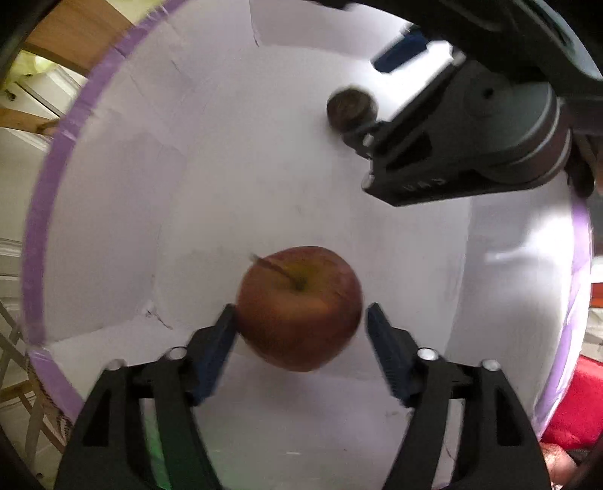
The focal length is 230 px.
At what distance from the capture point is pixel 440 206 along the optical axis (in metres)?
0.154

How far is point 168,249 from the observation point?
147 millimetres

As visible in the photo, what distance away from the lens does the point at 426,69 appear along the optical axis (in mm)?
149

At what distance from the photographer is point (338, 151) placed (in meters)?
0.156

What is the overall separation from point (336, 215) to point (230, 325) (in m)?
0.096

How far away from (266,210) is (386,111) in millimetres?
129

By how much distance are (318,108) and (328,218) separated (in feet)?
0.301

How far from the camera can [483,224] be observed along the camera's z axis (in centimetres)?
14.5

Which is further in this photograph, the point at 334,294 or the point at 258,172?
the point at 258,172

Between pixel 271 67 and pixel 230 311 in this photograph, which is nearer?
pixel 230 311

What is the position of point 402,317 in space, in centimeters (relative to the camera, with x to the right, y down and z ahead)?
(6.8, 4.6, 14.3)

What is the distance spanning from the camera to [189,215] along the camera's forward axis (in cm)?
15.0

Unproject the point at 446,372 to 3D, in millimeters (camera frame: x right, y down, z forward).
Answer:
(46, 40, 57)

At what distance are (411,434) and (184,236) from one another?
0.541 ft

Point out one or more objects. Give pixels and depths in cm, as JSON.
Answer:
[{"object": "wrinkled red apple", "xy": [299, 309], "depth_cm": 8.9}, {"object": "dark fruit", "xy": [351, 107], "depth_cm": 13.9}]

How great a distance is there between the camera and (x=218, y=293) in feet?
0.481

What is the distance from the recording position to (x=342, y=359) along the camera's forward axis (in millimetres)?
140
